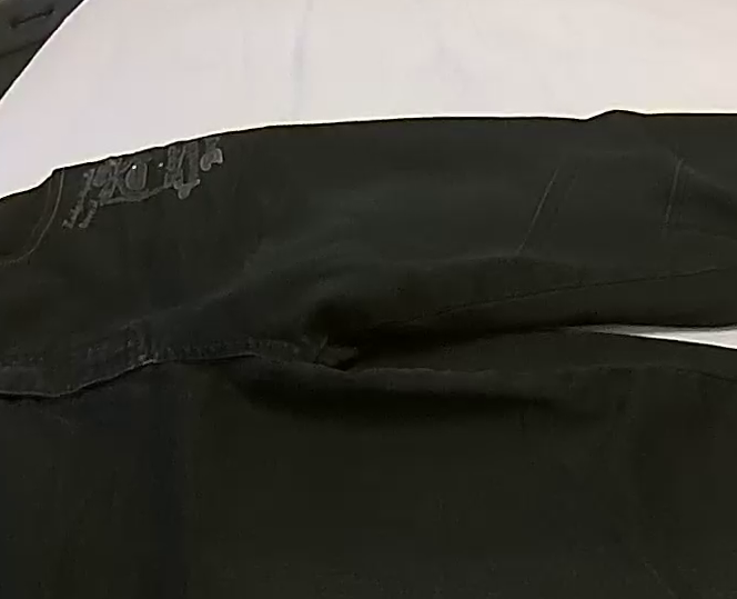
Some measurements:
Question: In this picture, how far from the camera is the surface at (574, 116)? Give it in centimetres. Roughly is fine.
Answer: about 43 cm

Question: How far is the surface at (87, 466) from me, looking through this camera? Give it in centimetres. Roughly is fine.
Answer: about 24 cm

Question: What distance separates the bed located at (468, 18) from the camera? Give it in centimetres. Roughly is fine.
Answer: about 60 cm

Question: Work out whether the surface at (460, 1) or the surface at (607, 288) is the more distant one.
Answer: the surface at (460, 1)

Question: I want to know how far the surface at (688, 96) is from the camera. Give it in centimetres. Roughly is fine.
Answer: about 46 cm

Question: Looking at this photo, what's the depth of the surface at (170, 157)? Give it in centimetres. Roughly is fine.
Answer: about 41 cm

